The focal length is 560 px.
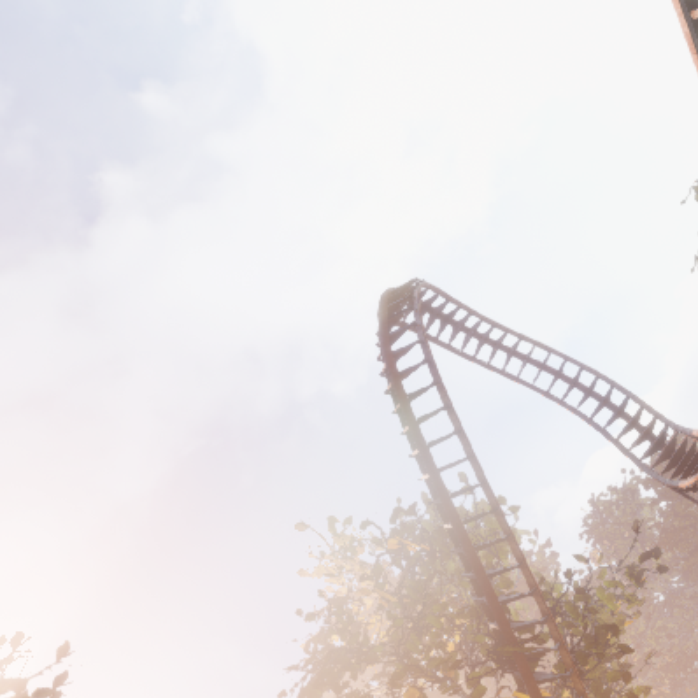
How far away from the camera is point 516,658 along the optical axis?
680 inches

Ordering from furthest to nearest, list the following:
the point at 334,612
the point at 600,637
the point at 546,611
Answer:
the point at 334,612 → the point at 600,637 → the point at 546,611

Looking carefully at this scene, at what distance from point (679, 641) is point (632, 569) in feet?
232

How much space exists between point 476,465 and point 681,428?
9.82m

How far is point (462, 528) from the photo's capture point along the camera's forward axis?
17770 mm

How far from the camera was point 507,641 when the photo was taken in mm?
17325

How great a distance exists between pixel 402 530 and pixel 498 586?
4.34m

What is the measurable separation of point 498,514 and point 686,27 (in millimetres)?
14397

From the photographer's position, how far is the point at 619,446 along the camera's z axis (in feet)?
82.0

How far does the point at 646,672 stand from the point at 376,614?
5144 centimetres

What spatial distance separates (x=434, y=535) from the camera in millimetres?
23180

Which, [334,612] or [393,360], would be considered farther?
[334,612]

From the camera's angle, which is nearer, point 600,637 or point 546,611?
point 546,611

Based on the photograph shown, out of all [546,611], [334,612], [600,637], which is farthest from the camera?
[334,612]

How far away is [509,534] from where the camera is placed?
17631 millimetres

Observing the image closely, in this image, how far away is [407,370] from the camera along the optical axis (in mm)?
19502

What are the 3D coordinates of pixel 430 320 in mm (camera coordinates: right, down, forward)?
(3981, -1309, 27067)

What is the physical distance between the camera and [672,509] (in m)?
64.9

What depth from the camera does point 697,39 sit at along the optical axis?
674cm

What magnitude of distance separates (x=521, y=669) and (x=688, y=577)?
227ft

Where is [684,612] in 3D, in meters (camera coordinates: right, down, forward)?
(43.63, 34.41, 71.60)

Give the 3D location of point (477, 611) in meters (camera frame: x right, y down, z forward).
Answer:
(4.80, 9.76, 20.50)
